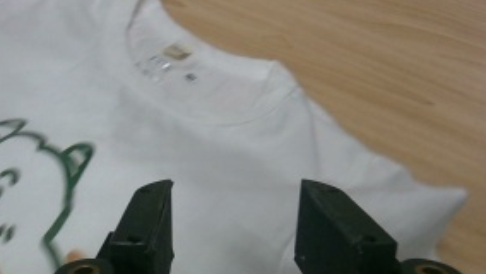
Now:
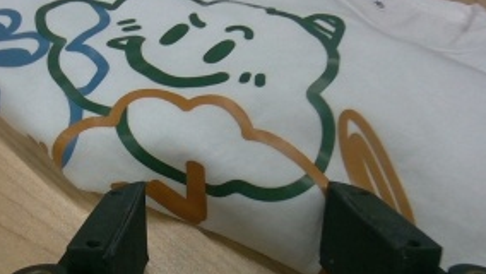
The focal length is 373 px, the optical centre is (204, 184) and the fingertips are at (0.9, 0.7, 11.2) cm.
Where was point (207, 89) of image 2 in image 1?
out of view
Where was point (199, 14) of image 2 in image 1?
out of view
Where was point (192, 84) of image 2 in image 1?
out of view
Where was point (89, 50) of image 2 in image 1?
out of view
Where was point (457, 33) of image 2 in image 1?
[258, 93]
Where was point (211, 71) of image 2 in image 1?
out of view
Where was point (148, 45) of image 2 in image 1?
out of view
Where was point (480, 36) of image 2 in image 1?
[269, 99]
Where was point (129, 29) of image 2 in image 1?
out of view
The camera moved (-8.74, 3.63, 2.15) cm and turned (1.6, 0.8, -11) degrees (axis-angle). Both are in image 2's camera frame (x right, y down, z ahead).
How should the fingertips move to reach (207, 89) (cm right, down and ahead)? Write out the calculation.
Same point in image 1: out of view, so can't triangulate
Depth: about 11.8 cm
Right of the camera = (x - centre x) * depth / focal length = (207 - 204) * 11.8 / 373 = 0.1 cm
Down from the camera = (y - centre y) * depth / focal length = (89 - 184) * 11.8 / 373 = -3.0 cm
Offset = (right, down, depth) - fingertips = (0.1, -3.0, 11.8) - (0.9, 0.7, 11.2) = (-0.8, -3.7, 0.6) cm
If I closed now, would that point be between the fingertips? no
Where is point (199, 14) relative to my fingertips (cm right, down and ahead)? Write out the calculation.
Same point in image 1: out of view, so can't triangulate
Depth: about 13.2 cm
Right of the camera = (x - centre x) * depth / focal length = (199 - 204) * 13.2 / 373 = -0.2 cm
Down from the camera = (y - centre y) * depth / focal length = (14 - 184) * 13.2 / 373 = -6.0 cm
Offset = (right, down, depth) - fingertips = (-0.2, -6.0, 13.2) - (0.9, 0.7, 11.2) = (-1.1, -6.7, 2.0) cm
If I closed now, would that point be between the fingertips? no
